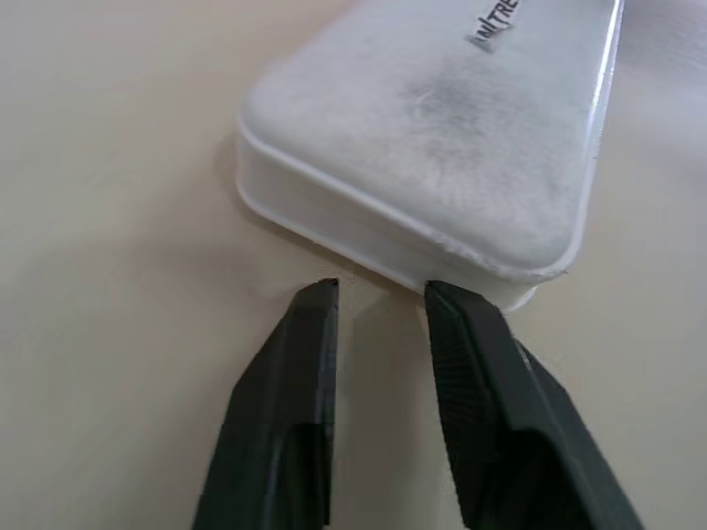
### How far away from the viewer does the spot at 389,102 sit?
Approximately 102 mm.

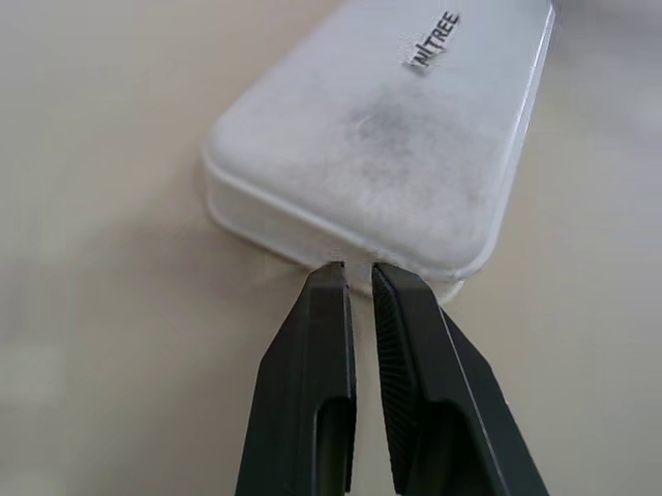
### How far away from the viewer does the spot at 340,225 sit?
Approximately 96 mm.

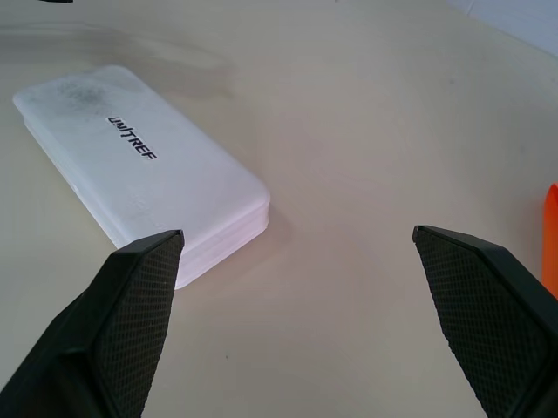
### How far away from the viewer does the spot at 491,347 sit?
Approximately 68 mm.

